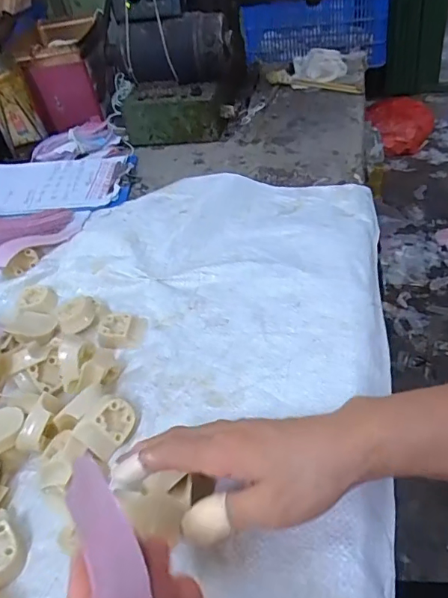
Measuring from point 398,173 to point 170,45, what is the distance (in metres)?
1.405

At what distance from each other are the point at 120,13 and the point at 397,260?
1.101 metres

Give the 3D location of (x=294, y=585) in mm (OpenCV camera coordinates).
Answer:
(43, 176, 299)

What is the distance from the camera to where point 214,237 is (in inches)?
22.08

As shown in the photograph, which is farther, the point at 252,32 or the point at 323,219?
the point at 252,32

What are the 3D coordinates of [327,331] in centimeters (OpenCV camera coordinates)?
(9.4, 2.9, 43.5)

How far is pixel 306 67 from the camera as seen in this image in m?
0.849

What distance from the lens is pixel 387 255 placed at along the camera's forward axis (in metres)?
1.514

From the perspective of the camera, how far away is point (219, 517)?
0.289 metres

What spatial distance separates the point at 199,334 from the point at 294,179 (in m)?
0.282

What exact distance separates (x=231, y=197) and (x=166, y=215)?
3.25 inches

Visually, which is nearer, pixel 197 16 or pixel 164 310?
pixel 164 310

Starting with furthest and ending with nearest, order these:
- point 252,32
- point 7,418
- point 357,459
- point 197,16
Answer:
point 252,32
point 197,16
point 7,418
point 357,459

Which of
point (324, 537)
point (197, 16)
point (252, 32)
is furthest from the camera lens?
point (252, 32)

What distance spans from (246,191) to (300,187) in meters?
0.071

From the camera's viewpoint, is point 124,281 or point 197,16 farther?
point 197,16

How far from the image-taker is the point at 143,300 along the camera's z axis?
1.641 ft

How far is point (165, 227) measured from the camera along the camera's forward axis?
56.3 centimetres

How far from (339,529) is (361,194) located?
1.277ft

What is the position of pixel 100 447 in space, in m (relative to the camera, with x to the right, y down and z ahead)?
(-0.094, 0.112, 0.372)

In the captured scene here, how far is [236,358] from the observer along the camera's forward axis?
0.430 metres

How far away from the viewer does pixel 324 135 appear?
0.691 metres

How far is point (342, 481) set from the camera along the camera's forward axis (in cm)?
28.0
